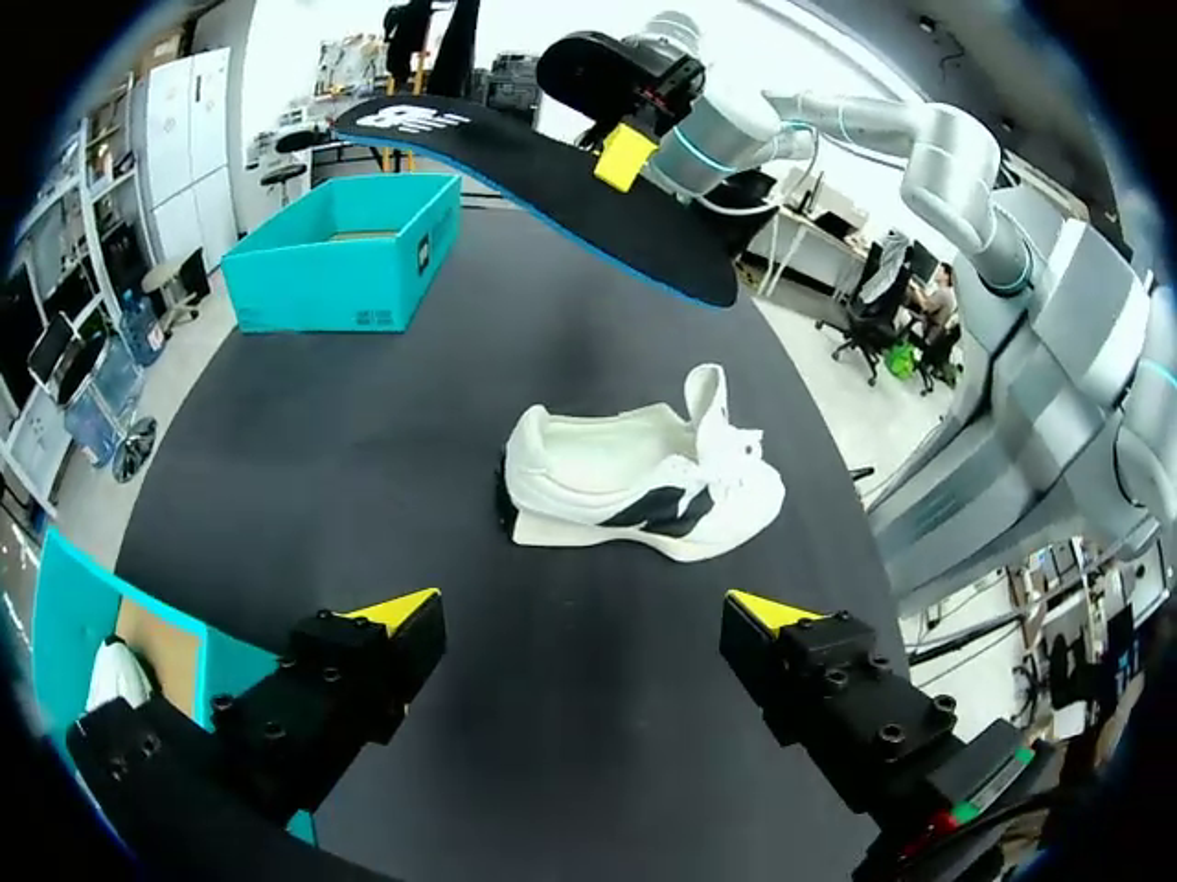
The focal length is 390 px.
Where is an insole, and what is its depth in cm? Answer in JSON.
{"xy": [536, 175], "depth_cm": 14.9}
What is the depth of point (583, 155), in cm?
17.2
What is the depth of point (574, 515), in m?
0.30
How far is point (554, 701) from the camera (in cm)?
25.7
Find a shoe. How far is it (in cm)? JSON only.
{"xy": [644, 482], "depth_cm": 29.2}
